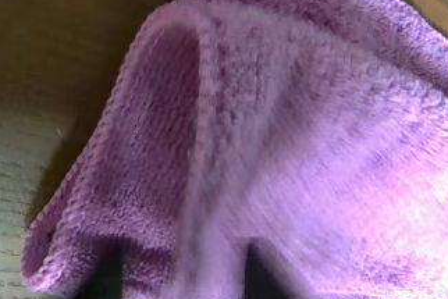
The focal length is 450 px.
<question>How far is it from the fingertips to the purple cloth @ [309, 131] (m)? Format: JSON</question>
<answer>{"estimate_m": 0.06}</answer>
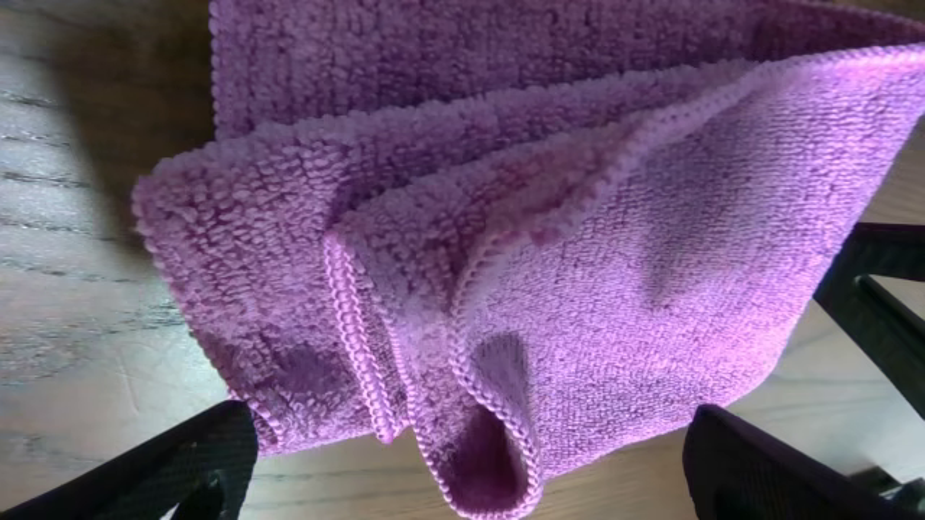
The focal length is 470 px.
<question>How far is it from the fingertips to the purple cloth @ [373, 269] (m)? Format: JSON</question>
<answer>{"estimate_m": 0.04}</answer>
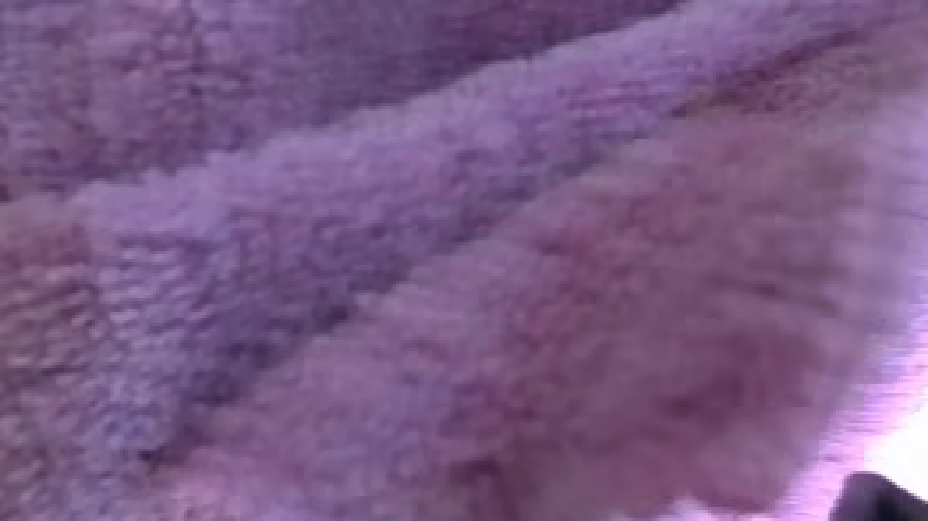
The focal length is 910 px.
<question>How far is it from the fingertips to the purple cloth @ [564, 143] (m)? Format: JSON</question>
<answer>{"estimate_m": 0.04}</answer>
